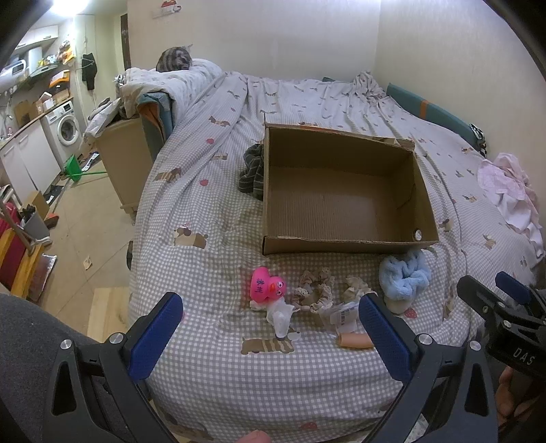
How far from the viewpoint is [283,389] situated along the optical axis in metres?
0.183

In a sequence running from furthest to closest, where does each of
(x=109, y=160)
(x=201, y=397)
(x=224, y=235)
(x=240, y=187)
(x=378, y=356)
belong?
1. (x=109, y=160)
2. (x=240, y=187)
3. (x=224, y=235)
4. (x=378, y=356)
5. (x=201, y=397)

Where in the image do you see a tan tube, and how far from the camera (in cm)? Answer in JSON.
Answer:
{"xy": [355, 340], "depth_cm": 22.5}

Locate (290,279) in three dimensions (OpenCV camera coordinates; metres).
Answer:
(0.028, 0.066, 0.287)

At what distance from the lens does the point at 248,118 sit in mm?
747

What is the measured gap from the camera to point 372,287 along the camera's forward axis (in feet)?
0.954

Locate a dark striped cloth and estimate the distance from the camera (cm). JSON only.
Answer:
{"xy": [253, 172], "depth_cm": 40.8}

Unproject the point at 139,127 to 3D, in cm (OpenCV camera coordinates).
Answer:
(-49.4, -39.4, 60.4)

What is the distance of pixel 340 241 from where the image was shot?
0.819 feet

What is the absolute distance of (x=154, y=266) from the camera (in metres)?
0.295

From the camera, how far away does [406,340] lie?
0.202 feet

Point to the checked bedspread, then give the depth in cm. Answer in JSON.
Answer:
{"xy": [273, 375], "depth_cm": 19.2}

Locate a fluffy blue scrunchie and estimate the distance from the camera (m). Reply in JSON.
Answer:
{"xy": [404, 276], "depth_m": 0.267}

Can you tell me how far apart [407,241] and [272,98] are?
3.029 feet

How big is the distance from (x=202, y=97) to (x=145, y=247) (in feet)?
2.223

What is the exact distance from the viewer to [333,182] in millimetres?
396

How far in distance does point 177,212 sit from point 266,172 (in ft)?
0.689

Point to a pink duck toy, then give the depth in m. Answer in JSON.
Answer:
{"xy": [266, 288], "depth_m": 0.244}

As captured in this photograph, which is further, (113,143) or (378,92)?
(378,92)

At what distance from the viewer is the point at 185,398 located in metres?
0.171

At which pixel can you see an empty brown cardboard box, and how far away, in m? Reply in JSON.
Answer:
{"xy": [341, 201], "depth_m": 0.382}

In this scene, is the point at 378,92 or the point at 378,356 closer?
the point at 378,356

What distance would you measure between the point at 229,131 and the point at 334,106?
72.9 centimetres
